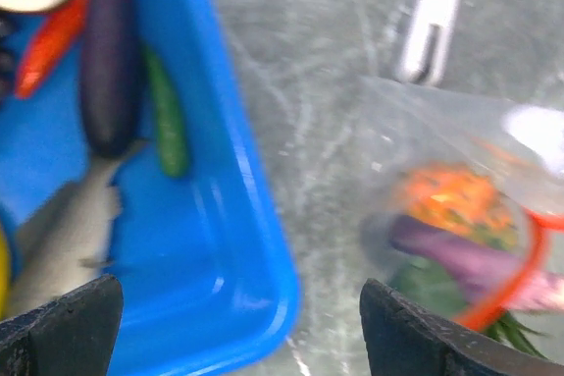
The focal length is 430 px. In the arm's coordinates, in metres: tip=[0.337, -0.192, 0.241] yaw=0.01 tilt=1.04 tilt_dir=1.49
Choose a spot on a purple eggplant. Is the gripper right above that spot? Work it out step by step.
Purple eggplant: pixel (112, 74)
Spot straight below the gripper: (212, 290)
Gap right in the picture ~ -0.085 m
Gap up in the picture ~ 0.167 m
Picture right, in the arm's axes = (cos(yaw), sin(yaw)) = (cos(0.01), sin(0.01)) = (1.000, 0.010)
Picture up, in the arm's axes = (-sin(yaw), cos(yaw)) = (-0.010, 1.000)
Move = gap right * picture right + gap up * picture up = -0.085 * (1.000, 0.010) + 0.167 * (-0.010, 1.000) = (-0.087, 0.166) m
New position = tip + move = (0.337, -0.192) + (-0.087, 0.166) = (0.250, -0.026) m
Length of the move = sqrt((-0.087)**2 + 0.166**2) = 0.187 m
Lined up (within 0.02 m)? 0.187 >= 0.02, so no
